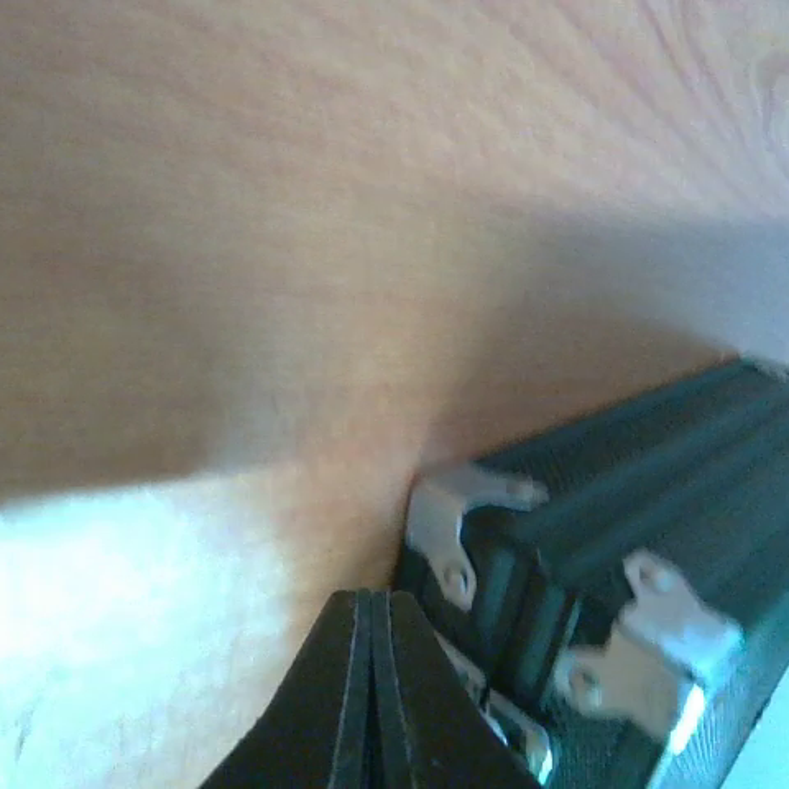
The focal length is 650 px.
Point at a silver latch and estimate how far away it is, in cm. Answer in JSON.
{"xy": [664, 658], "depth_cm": 10.3}
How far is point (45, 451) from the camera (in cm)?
7.9
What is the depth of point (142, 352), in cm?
8.3
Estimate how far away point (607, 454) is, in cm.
16.1
